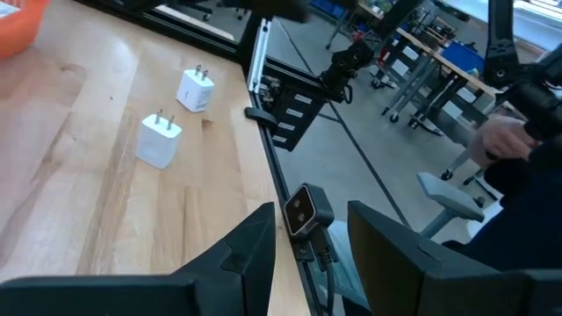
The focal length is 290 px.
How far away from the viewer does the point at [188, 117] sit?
39.2 centimetres

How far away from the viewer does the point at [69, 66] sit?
35.2 centimetres

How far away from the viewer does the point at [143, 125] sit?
27.3 centimetres

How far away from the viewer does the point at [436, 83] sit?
383.3 centimetres

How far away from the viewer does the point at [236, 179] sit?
34.6 centimetres

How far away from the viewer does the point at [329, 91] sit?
72.8 centimetres

